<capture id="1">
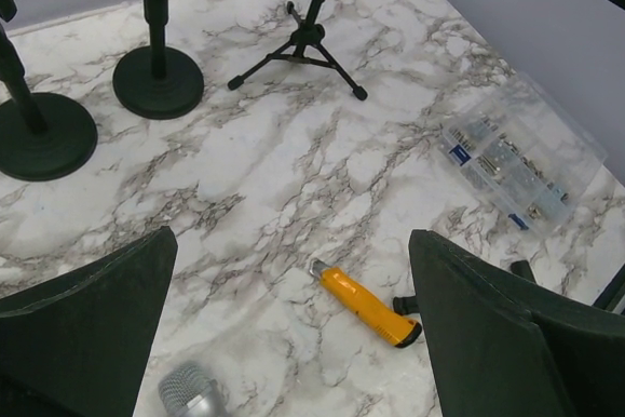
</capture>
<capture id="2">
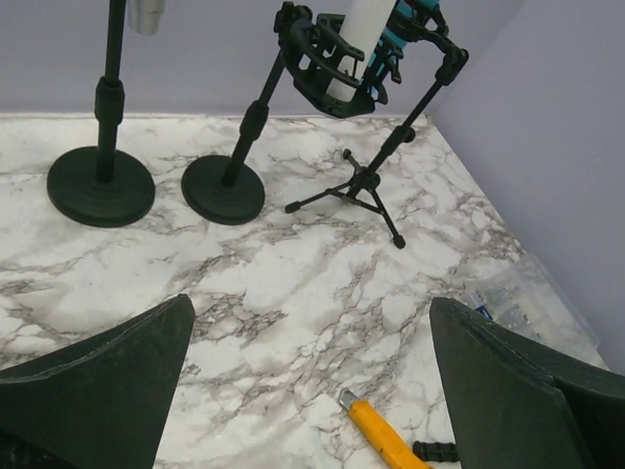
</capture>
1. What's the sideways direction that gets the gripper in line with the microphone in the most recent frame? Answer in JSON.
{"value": "left"}
